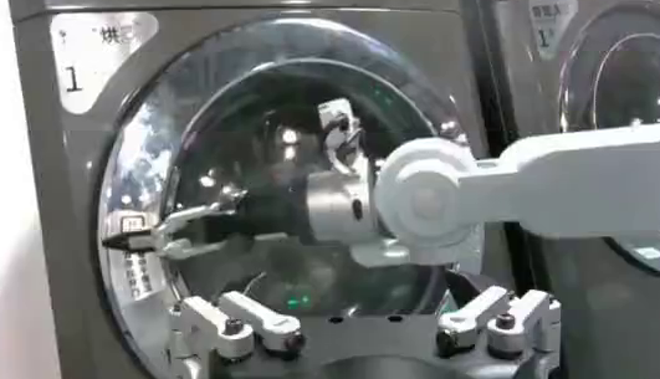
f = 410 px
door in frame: Yes.
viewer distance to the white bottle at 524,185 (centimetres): White bottle not visible.
